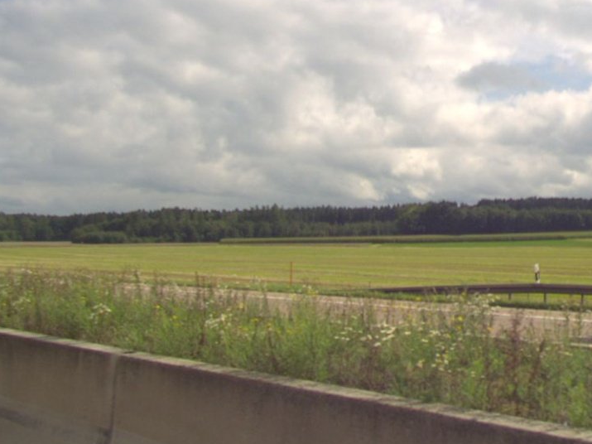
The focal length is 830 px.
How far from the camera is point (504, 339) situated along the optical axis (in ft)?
46.8

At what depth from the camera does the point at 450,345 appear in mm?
12832

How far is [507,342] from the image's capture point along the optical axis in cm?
1354

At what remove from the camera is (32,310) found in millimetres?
8123

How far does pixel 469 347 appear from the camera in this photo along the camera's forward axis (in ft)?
42.0

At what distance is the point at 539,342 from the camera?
13485 millimetres
